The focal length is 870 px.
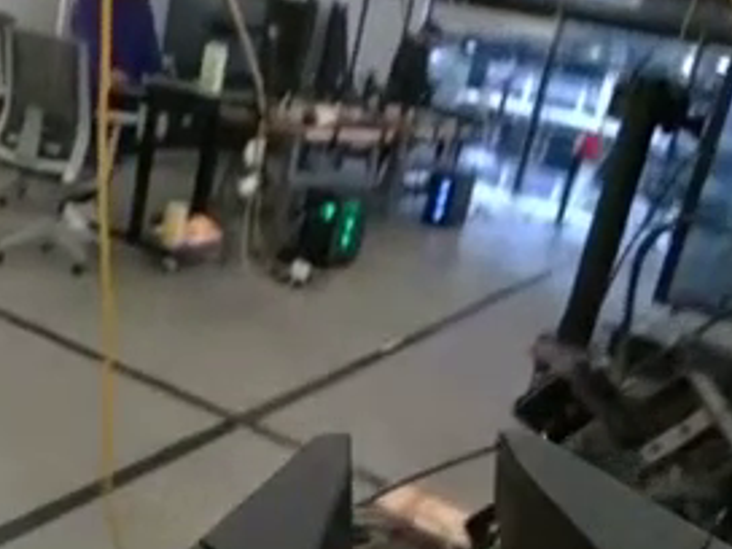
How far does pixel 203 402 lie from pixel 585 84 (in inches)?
132.53

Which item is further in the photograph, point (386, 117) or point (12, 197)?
point (386, 117)

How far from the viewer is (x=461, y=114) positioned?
551.0 cm

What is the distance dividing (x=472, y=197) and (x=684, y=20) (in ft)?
5.26

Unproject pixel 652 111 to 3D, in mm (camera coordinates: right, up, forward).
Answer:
(390, 221, 1212)

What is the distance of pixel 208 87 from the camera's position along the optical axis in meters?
4.35

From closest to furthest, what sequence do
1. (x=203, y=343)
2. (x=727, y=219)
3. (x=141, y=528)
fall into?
1. (x=727, y=219)
2. (x=141, y=528)
3. (x=203, y=343)

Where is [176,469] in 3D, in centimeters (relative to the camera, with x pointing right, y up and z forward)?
(-58.0, -59.5, 262.1)

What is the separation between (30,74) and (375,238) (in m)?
2.68

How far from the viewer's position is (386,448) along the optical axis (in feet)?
10.14

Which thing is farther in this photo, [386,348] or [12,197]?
[12,197]

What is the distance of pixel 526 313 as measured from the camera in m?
5.11

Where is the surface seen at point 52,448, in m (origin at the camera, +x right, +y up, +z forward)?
(-0.945, -0.522, 2.571)

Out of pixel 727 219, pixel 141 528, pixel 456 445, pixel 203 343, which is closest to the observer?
pixel 727 219

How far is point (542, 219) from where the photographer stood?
5577 mm

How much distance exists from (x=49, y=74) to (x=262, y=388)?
1792mm

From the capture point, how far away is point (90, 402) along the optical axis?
2898mm

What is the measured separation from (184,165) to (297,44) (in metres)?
1.00

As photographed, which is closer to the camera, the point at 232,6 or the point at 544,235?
the point at 232,6

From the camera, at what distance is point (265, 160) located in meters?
4.97

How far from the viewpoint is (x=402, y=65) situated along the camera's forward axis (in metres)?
5.49

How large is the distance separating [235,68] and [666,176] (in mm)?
3634

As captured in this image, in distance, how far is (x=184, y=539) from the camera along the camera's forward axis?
2282mm
